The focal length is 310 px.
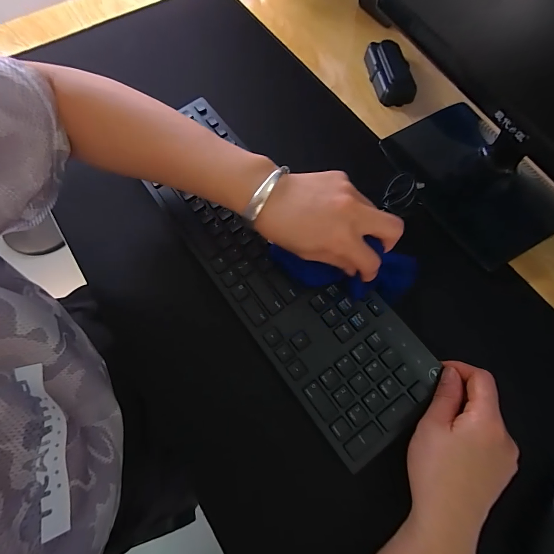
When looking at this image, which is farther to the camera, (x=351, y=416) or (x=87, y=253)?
(x=87, y=253)

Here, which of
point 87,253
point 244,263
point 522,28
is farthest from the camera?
point 522,28

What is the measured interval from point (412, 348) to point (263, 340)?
0.470ft

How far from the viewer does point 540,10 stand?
4.528 feet

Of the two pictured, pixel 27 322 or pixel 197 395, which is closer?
pixel 27 322

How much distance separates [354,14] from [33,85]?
0.504m

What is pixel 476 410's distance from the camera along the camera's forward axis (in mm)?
243

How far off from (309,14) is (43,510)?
700 mm

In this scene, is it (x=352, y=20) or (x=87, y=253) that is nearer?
(x=87, y=253)

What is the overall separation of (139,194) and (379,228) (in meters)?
0.271

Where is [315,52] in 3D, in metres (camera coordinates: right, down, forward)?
(0.058, -0.346, 0.477)

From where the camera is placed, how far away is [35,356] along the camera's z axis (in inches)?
9.49

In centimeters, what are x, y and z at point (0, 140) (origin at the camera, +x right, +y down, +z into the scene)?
(-20.0, -9.8, 22.4)

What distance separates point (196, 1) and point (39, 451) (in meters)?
0.645

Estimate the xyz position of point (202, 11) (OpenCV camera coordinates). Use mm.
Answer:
(-121, -431, 504)

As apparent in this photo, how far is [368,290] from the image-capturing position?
309 mm

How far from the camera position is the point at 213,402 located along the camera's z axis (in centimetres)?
35.2

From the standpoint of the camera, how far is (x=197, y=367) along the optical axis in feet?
1.169

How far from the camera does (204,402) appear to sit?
35.4 centimetres

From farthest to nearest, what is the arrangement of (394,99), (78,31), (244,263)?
(78,31)
(394,99)
(244,263)

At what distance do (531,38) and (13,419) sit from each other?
2.281 metres

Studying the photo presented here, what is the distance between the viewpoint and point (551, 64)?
1510 millimetres

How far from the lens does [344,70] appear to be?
1.531ft
